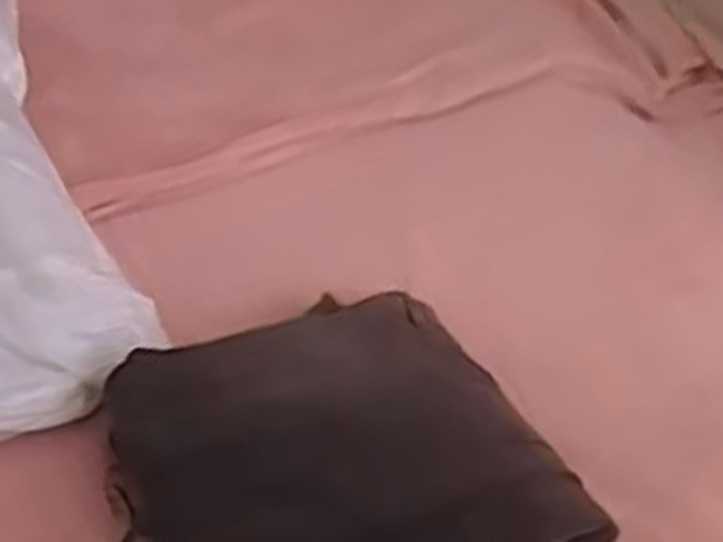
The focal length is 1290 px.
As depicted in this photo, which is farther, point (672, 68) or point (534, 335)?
point (672, 68)

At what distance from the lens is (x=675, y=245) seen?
928 mm

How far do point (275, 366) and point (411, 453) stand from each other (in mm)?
102

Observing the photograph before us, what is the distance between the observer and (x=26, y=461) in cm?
76.5

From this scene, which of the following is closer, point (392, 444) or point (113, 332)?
point (392, 444)

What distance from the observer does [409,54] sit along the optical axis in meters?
1.07

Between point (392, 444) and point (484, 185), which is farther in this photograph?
point (484, 185)

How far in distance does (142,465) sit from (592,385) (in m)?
0.29

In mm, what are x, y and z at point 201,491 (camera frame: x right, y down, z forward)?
(-84, 116, 675)

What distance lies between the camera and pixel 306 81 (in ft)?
3.40

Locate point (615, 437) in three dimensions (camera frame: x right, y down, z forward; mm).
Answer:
(148, 100, 793)

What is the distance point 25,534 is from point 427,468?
9.86 inches

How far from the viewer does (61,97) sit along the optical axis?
100.7 centimetres

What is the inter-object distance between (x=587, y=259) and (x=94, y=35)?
45.5 centimetres

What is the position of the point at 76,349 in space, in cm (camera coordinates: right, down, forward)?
(-17.5, 4.8, 78.1)

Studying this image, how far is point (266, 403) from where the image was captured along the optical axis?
72.7 centimetres

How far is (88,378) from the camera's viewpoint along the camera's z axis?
78.3 cm

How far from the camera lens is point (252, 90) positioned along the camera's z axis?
1028mm

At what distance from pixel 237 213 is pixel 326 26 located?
21.0 centimetres

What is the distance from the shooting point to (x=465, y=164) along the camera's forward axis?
0.99 m

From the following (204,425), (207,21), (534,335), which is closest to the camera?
(204,425)

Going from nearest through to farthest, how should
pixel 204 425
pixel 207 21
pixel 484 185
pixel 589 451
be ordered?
pixel 204 425, pixel 589 451, pixel 484 185, pixel 207 21

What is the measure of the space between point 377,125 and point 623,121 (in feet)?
0.69
